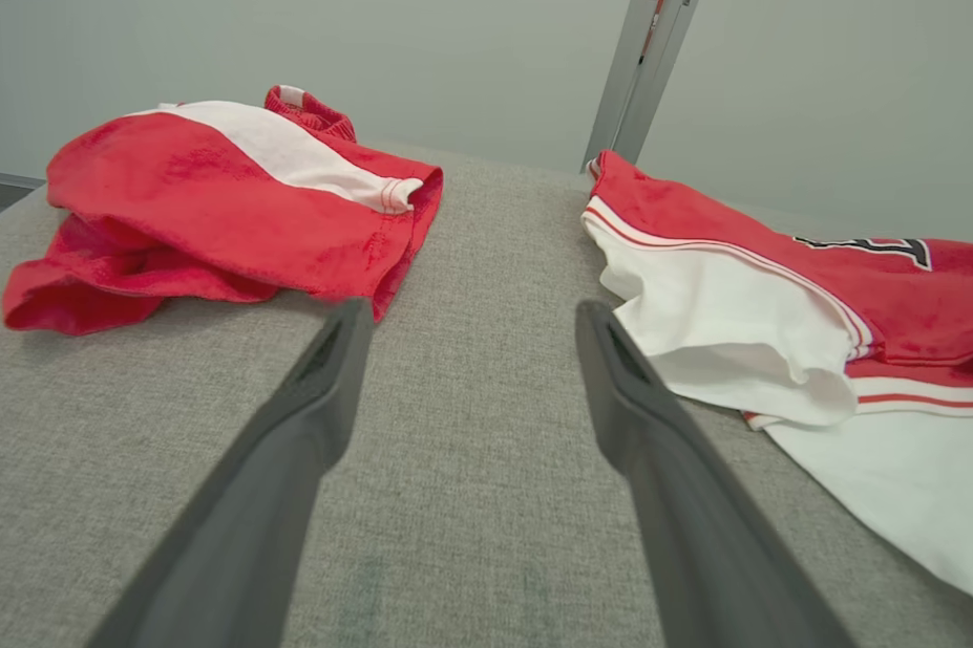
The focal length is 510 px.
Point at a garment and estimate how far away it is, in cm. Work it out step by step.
Pixel: (231, 200)
Edges: (70, 215), (440, 197)
Size in the image = √((440 - 70)² + (215 - 197)²) = 370 px
Real size ≈ 18.3 cm
Depth = focal length × real size / size in the image = 510 × 18.3 / 370 = 25.2 cm
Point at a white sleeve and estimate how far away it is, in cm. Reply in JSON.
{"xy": [744, 342], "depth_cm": 20.6}
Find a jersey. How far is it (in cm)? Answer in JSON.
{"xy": [903, 302], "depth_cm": 25.5}
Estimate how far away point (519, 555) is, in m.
0.159
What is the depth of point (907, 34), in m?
0.570
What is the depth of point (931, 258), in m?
0.284
